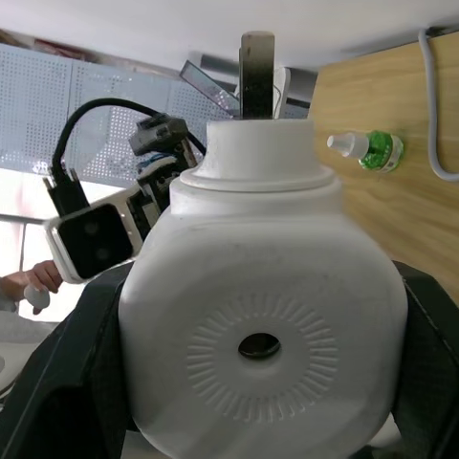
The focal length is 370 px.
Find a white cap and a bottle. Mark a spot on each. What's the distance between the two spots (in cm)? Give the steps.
White cap: at (353, 143), depth ≈ 43.3 cm
Bottle: at (378, 150), depth ≈ 43.7 cm
Gap across the image ≈ 3.2 cm
Depth gap = 43.7 - 43.3 = 0.4 cm
Total distance = √(gap across the image² + depth gap²) = √(3.2² + 0.4²) = 3.2 cm
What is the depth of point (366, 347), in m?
0.072
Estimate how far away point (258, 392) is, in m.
0.076
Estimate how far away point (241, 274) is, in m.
0.067
